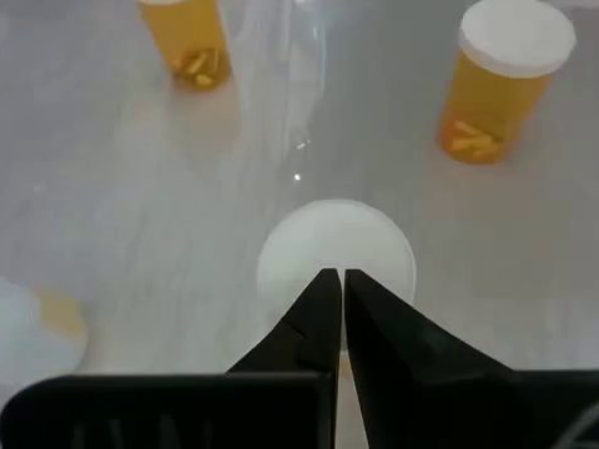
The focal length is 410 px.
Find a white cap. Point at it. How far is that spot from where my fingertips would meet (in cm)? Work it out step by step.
Where the fingertips would meet: at (349, 290), depth ≈ 10.9 cm
White cap: at (517, 38), depth ≈ 16.4 cm
Ahead = object depth - fingertip depth = 16.4 - 10.9 = 5.5 cm
Right of the fingertips ≈ 7.4 cm
Down from the fingertips ≈ -9.3 cm
Distance = √(ahead² + right² + down²) = √(5.5² + 7.4² + (-9.3)²) = 13.1 cm
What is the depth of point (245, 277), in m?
0.192
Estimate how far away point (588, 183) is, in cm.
20.5
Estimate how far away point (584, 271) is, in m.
0.183
